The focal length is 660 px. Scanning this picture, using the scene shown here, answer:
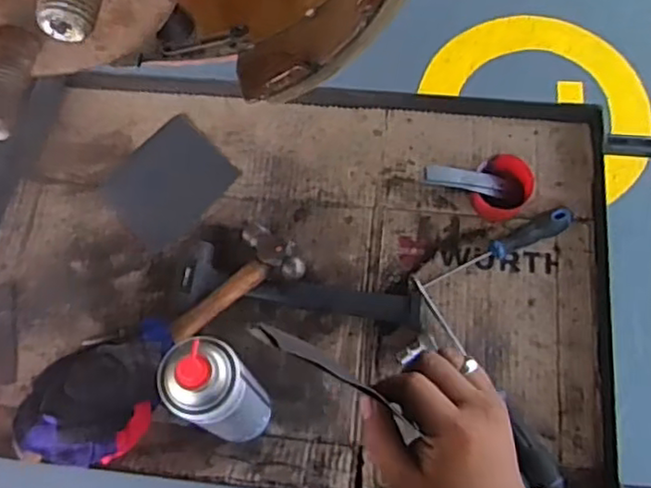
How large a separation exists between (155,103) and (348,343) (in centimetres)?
38.5

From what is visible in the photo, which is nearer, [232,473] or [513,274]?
[232,473]

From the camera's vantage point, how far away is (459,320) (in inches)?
28.00

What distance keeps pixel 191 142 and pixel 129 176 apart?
0.085 metres

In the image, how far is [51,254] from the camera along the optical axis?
2.534 feet

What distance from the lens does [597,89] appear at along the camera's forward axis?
1603 mm

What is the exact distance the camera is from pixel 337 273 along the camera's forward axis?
747 mm

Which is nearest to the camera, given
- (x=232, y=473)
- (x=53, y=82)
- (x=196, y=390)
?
(x=196, y=390)

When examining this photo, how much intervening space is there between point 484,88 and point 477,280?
3.634 ft

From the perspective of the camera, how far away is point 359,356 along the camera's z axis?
712 mm

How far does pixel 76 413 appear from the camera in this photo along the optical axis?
0.637m

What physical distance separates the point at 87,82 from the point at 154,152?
11.9 cm

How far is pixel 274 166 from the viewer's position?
2.578ft

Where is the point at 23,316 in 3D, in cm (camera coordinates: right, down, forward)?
(-34.1, 8.2, 74.4)

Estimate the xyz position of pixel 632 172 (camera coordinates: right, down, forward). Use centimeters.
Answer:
(69.2, -16.1, 148.3)

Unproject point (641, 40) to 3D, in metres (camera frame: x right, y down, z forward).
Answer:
(0.841, -0.543, 1.755)

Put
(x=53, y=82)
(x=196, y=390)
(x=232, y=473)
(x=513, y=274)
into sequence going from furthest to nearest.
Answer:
(x=53, y=82)
(x=513, y=274)
(x=232, y=473)
(x=196, y=390)

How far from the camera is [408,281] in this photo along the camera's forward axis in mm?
730

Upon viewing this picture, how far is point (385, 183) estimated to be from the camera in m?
0.769

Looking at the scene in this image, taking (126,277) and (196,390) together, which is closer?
(196,390)

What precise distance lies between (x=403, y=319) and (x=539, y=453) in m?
0.185

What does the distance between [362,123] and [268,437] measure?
1.243ft

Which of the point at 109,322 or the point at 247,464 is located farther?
the point at 109,322
